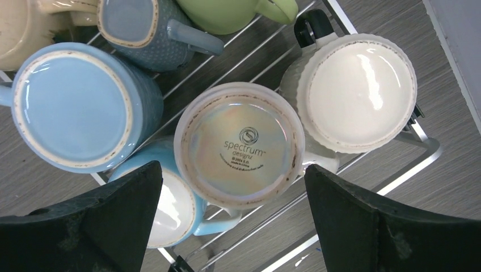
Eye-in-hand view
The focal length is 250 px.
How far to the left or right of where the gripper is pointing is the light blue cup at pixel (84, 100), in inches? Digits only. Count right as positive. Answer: -4.5
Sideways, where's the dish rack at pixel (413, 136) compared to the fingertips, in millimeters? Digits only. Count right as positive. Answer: 194
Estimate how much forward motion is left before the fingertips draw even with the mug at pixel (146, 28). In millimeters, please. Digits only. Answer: 89
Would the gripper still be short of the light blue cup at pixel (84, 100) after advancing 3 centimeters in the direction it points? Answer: yes
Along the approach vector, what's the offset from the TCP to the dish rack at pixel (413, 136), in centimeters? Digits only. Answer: 8.9
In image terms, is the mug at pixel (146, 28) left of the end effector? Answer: yes
